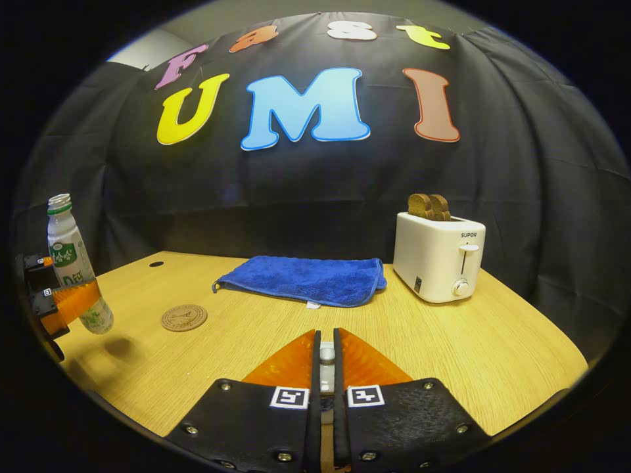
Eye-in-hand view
estimated 3D distance, the surface at x=261, y=89 to the surface at x=224, y=377:
80 cm
estimated 3D distance, the table at x=267, y=347 to the surface at x=478, y=320:
34 cm
estimated 3D distance, the surface at x=248, y=153 to the surface at x=343, y=339:
61 cm
estimated 3D distance, the surface at x=158, y=213 to the surface at x=399, y=249:
84 cm
camera-to-surface at x=261, y=89 distance:
50 cm
depth reading for the table at x=267, y=347:
25 cm
